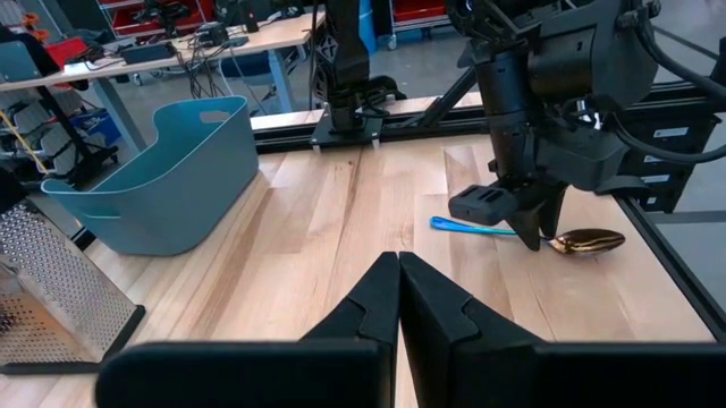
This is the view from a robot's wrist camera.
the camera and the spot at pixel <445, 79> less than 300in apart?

yes

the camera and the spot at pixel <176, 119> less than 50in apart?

yes

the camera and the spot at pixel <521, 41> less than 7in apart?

no

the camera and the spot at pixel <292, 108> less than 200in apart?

yes

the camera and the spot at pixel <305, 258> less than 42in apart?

yes

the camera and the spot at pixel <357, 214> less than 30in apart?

yes

